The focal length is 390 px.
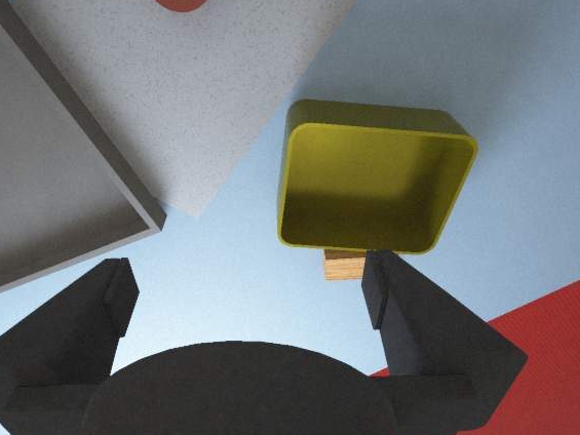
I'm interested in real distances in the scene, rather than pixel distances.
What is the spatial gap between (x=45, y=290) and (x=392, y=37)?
0.471 m

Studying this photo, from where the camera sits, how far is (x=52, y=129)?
0.341m

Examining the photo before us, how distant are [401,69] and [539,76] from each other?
115 mm

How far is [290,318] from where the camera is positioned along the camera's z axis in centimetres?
50.9

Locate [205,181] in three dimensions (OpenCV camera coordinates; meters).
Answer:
(-0.084, -0.036, 0.382)

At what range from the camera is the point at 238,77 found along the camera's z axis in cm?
32.6

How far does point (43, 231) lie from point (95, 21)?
0.231m

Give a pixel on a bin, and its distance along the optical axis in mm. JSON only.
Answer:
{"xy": [370, 175], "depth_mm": 385}

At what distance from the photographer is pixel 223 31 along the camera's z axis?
30.5 cm

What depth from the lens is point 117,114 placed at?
33.8 centimetres

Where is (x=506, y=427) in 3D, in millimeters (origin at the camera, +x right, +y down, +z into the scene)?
(1081, 1056, 1988)

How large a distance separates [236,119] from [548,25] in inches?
10.05

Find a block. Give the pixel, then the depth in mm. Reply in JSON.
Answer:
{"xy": [343, 265], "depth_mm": 427}

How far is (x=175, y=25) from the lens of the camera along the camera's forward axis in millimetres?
301

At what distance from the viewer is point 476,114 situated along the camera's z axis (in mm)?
357

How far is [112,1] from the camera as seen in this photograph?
0.948ft
